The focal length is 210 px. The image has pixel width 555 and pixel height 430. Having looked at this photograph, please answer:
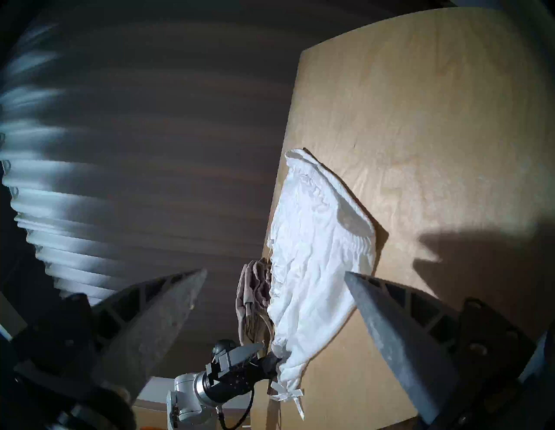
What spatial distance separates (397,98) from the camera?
143mm

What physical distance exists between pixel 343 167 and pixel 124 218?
153.6 centimetres

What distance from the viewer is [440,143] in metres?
0.105

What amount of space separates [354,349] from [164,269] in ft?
5.765

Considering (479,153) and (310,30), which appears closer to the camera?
(479,153)

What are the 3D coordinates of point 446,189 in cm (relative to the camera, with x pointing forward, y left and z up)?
(10.1, -9.1, 1.3)

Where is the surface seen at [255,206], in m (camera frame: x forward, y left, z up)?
(1.323, 0.118, 0.052)

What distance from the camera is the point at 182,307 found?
0.291 feet

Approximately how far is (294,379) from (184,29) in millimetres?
1216

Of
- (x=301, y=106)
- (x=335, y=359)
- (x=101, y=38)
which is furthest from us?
(x=101, y=38)

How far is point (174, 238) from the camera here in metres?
1.437

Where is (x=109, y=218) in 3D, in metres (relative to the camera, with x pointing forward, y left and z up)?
(1.313, 1.120, -0.028)

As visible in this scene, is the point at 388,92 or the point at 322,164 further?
the point at 322,164

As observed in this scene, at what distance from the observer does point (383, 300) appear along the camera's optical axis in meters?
0.079

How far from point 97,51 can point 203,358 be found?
9.471ft

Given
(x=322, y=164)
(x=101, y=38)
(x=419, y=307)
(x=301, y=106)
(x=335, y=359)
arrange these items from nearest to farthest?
(x=419, y=307) < (x=335, y=359) < (x=322, y=164) < (x=301, y=106) < (x=101, y=38)

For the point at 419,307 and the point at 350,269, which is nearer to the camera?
the point at 419,307

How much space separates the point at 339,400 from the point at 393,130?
24.2cm

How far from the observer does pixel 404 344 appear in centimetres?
6.1

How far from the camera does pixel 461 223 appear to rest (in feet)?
0.299

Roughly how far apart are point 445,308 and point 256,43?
3.589 feet

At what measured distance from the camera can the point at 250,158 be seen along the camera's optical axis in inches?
44.78

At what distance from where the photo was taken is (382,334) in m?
0.075
